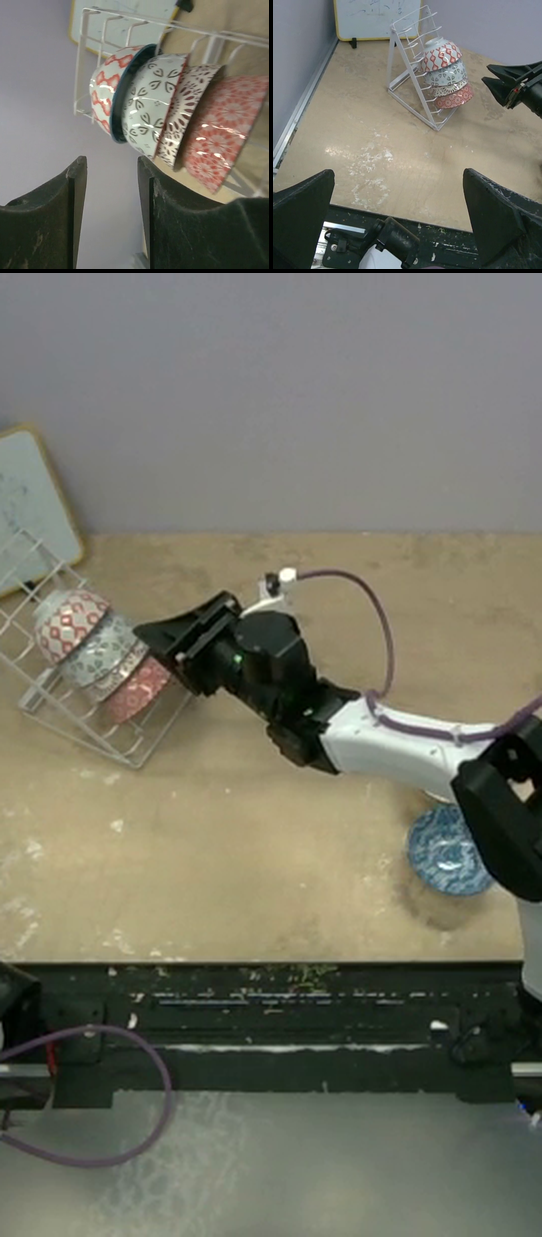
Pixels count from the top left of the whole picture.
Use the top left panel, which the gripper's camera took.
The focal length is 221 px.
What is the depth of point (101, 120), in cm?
23.1
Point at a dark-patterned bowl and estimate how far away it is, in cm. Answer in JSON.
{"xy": [189, 115], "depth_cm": 17.3}
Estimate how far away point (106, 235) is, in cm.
62.6
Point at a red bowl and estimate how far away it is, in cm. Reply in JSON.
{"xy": [227, 131], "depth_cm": 16.0}
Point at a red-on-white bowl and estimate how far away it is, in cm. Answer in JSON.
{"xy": [111, 89], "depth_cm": 20.8}
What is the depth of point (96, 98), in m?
0.23
